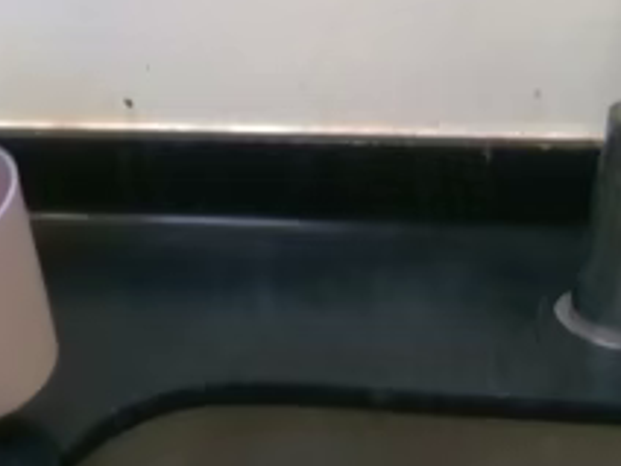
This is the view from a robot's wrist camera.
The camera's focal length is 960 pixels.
Q1. Give me the range from the camera to the point at (587,98).
A1. About 0.523 m.

Q2. The point at (361,408) — depth?
A2. Approximately 0.402 m.

Q3. Need depth of the point at (276,51) from the camera.
A3. The camera is 0.506 m from the point at (276,51).

Q4. Find the distance between the point at (136,400) and the camera.
A4. About 0.391 m from the camera.

Q5. How far away does the point at (57,268) sit from the point where this was shot?
A5. I'd estimate 0.488 m.

